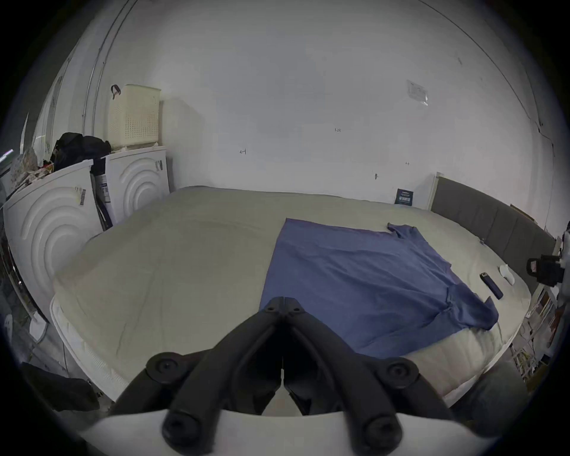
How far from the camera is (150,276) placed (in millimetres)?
321

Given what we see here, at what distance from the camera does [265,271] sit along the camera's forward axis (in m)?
0.394

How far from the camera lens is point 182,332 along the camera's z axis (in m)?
0.224

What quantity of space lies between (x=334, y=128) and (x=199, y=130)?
98.0 cm

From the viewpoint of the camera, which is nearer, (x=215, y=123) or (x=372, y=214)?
(x=372, y=214)

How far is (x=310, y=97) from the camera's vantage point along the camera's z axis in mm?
904

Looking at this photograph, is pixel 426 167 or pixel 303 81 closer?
pixel 303 81

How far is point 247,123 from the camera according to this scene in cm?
100.4

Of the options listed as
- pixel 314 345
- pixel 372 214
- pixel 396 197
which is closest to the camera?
pixel 314 345

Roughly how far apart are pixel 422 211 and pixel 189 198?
1.621 metres

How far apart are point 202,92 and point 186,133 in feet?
1.139

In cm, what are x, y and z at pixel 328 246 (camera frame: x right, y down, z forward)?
(13.2, 5.5, 50.0)

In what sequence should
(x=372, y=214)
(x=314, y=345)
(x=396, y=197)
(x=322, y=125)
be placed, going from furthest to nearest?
1. (x=396, y=197)
2. (x=322, y=125)
3. (x=372, y=214)
4. (x=314, y=345)

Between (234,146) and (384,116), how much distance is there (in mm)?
1118

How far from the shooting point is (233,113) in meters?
0.968

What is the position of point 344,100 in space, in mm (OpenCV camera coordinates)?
(404, -882, 891)

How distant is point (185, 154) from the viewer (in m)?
1.102

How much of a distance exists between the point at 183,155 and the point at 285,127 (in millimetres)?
823

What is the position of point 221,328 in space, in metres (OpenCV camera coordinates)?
(-0.112, 0.176, 0.251)

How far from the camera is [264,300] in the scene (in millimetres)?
314

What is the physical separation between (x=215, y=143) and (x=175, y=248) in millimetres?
947

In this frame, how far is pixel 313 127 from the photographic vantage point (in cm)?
99.9

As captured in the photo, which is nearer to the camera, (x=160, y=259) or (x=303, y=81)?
(x=160, y=259)
